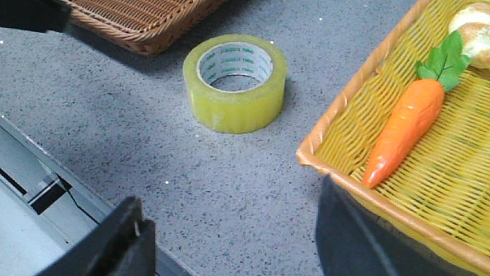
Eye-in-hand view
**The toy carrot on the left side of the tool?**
No

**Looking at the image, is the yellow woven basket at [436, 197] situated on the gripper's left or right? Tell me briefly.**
Confirmed: right.

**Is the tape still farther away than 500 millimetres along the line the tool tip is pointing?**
No

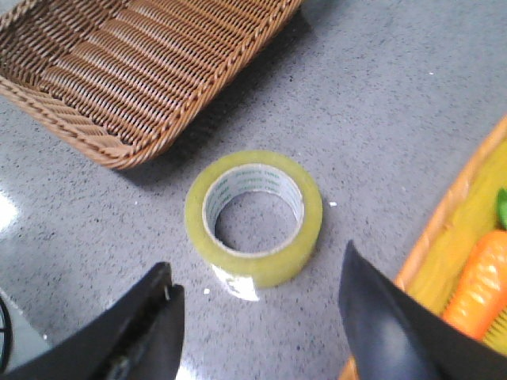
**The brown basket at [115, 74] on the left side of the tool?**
Yes

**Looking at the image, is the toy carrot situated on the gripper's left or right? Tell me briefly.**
Confirmed: right.

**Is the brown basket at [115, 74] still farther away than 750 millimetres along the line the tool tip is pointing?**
No

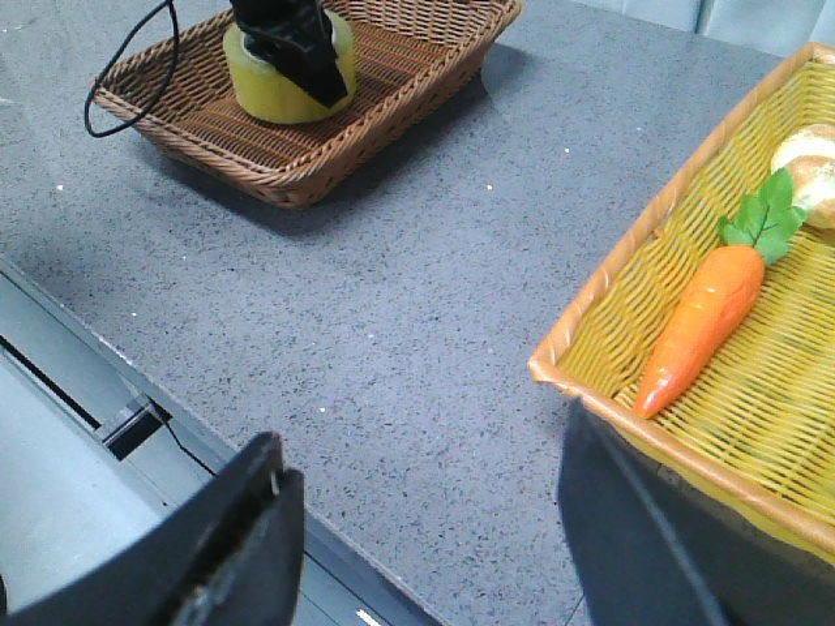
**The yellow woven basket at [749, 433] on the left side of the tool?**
No

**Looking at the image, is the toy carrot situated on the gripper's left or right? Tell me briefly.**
Confirmed: right.

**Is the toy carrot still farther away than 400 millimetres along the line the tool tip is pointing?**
No

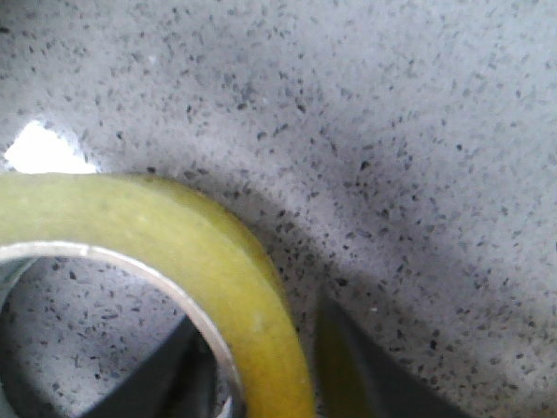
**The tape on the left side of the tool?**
Yes

